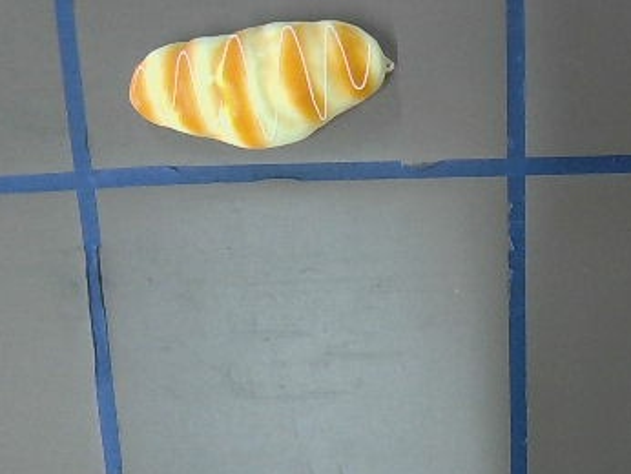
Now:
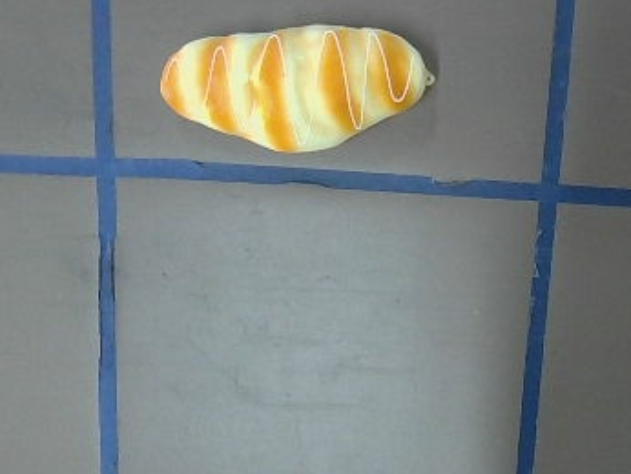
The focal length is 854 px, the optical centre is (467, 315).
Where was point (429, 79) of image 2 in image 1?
[388, 65]
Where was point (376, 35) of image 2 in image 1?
[332, 26]
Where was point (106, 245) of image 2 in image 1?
[92, 256]
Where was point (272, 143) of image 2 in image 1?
[242, 141]
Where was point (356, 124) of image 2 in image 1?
[321, 116]
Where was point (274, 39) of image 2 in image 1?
[234, 39]
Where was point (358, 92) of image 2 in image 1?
[320, 83]
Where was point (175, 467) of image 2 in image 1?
[179, 467]
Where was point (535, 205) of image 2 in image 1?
[503, 180]
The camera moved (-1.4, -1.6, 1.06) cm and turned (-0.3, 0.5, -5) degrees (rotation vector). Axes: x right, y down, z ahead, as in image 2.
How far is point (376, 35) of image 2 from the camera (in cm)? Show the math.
Match in image 1: (332, 26)
Lens distortion: small
With the camera's turn undone = (332, 26) rotated by (0.3, -0.5, 5) degrees = (350, 10)
Parallax in x = 350 - 376 = -26 px
Pixels from centre = 350 - 467 = -117 px
Depth = (focal length * move right - pixels from centre * move ahead) / parallax = (854 * (-1.4) - (-117) * 1.06) / (-26) = (-1195.6 - (-124.02)) / (-26) = -1071.58 / (-26) = 41.2 cm
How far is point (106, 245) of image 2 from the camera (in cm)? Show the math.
Match in image 1: (92, 256)
Lens distortion: small
With the camera's turn undone = (92, 256) rotated by (0.3, -0.5, 5) degrees = (90, 218)
Parallax in y = 218 - 245 = -27 px
Pixels from centre = 218 - 315 = -97 px
Depth = (focal length * move down - pixels from centre * move ahead) / parallax = (854 * (-1.6) - (-97) * 1.06) / (-27) = (-1366.4 - (-102.82)) / (-27) = -1263.58 / (-27) = 46.8 cm
